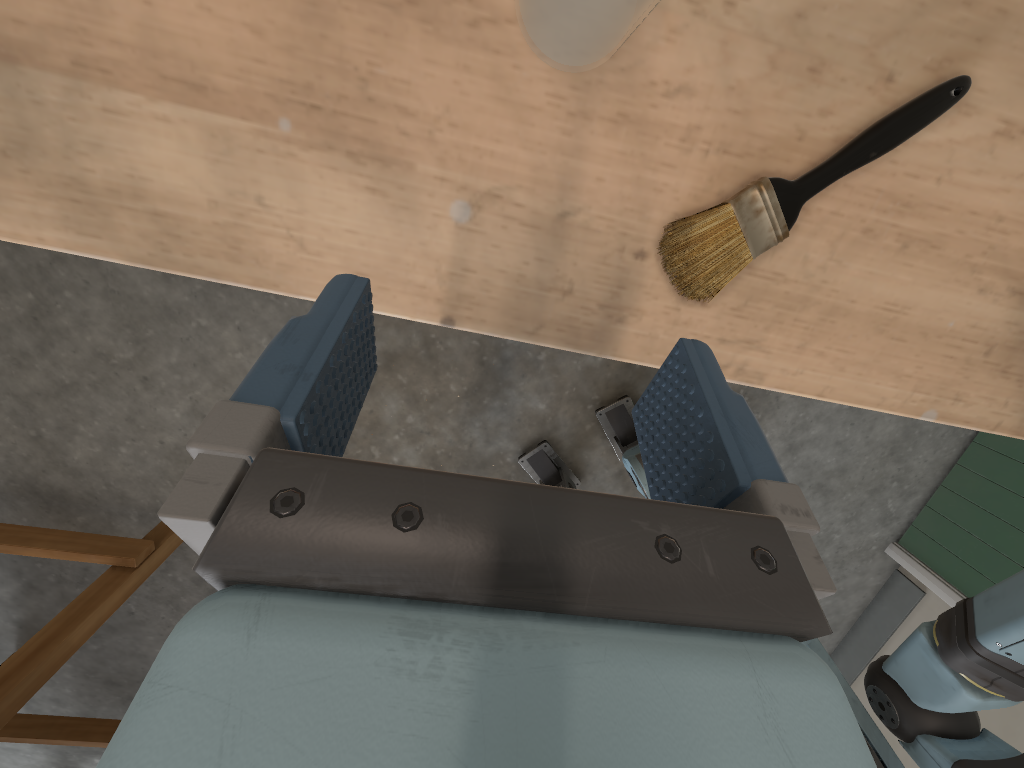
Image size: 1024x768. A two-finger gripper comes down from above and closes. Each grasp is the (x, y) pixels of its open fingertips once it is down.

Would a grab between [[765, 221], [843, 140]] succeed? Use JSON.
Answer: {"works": false, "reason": "too_narrow"}

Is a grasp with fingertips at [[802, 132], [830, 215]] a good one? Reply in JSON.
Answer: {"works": true}

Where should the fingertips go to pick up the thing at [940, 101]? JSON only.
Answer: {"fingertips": [[750, 166], [771, 255]]}

